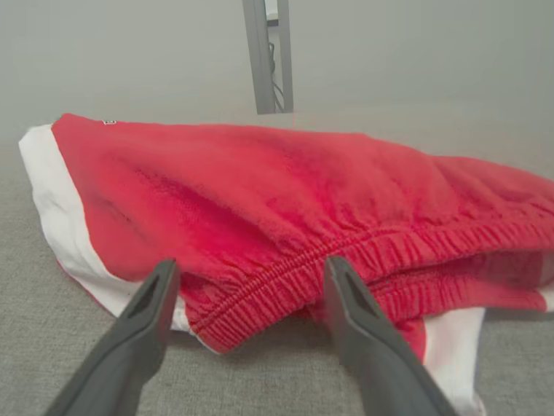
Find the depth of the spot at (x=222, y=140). 188 millimetres
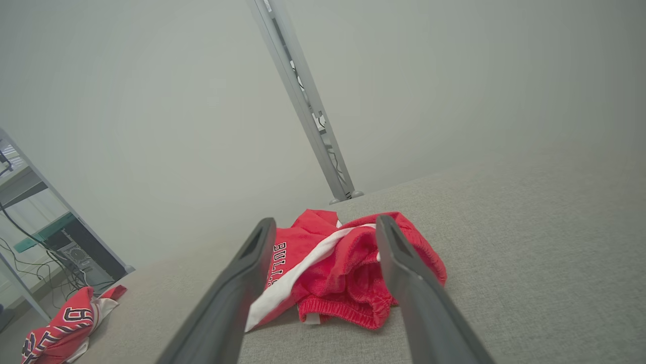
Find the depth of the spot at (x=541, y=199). 268 millimetres
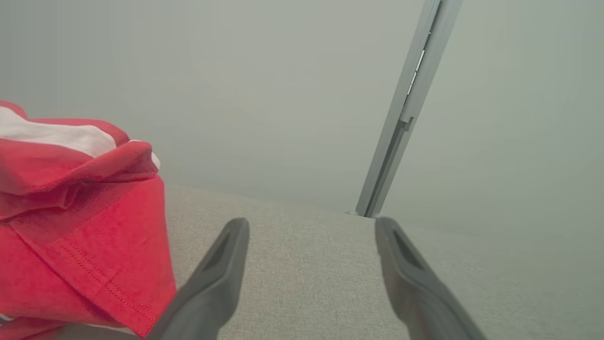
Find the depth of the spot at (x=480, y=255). 461 millimetres
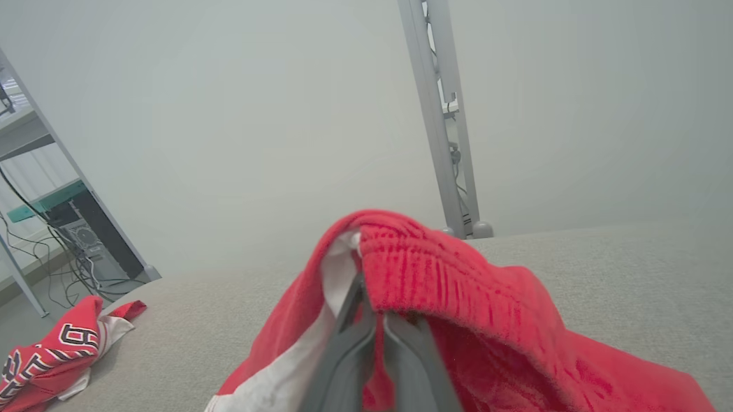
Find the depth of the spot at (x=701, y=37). 466 millimetres
